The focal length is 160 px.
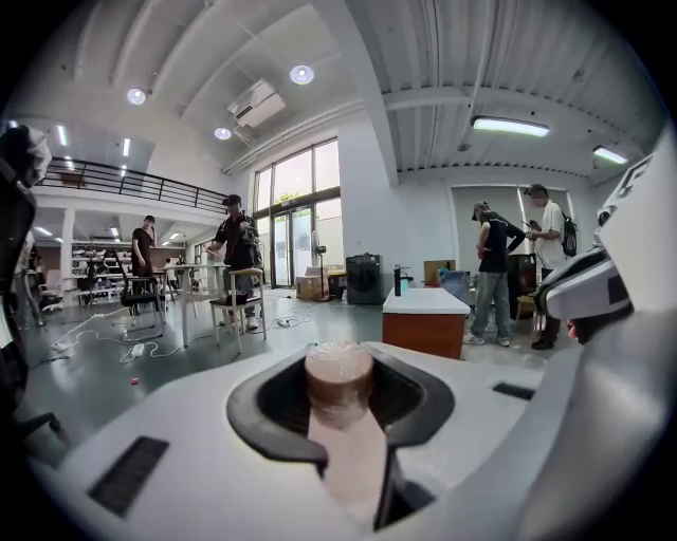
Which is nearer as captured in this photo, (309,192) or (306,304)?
(306,304)

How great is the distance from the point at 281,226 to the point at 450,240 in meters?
4.654

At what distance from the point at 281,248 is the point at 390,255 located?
11.050 feet

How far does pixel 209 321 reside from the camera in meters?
1.812

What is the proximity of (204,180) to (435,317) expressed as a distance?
726.4 centimetres

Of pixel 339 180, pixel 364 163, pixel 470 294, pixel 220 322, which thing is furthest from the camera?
pixel 339 180

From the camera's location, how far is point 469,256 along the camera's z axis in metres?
2.731

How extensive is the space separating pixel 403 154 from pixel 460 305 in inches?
116.06

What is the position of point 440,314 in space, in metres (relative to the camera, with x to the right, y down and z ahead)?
(0.488, 0.223, 0.657)

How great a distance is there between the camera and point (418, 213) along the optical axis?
3.038 m

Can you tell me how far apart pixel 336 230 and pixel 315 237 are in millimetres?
700

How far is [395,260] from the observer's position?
3.279 metres

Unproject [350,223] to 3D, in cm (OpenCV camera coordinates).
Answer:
(32.1, -102.1, 363.0)

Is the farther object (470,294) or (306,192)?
(306,192)

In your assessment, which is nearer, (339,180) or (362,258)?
(362,258)

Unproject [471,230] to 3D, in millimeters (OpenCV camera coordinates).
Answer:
(2788, -754, 2692)

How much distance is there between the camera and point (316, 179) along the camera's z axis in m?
4.375

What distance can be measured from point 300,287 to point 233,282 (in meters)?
2.459

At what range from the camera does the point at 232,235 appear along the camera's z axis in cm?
166.0

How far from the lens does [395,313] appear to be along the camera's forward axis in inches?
29.27

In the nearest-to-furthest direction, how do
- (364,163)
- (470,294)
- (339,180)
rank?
(470,294) → (364,163) → (339,180)

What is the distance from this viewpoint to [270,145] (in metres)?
4.235

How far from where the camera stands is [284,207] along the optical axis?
15.662ft
